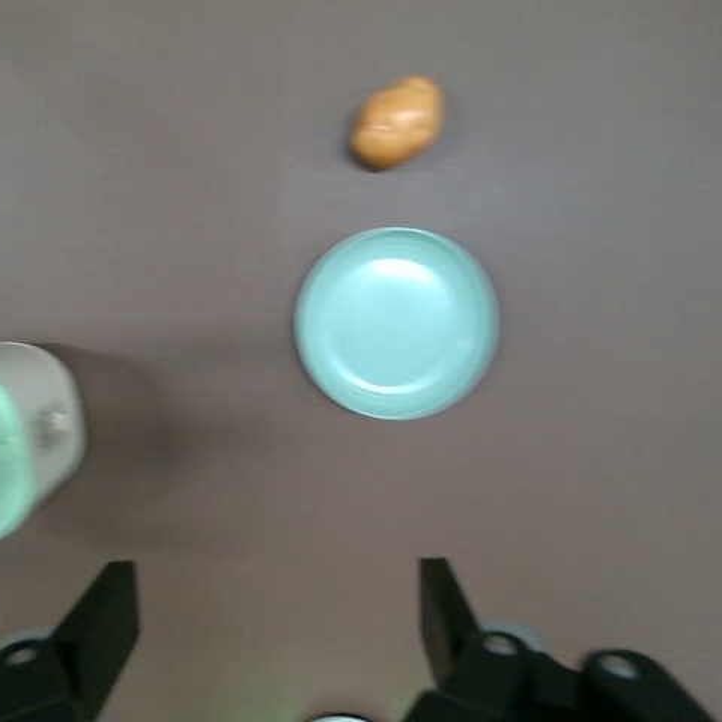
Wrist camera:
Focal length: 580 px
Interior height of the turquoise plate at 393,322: 1.5 cm
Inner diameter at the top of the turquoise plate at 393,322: 18.7 cm
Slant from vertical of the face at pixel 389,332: 89 deg
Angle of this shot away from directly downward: 10 deg
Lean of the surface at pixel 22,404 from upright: 5 deg
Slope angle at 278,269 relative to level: 0 deg
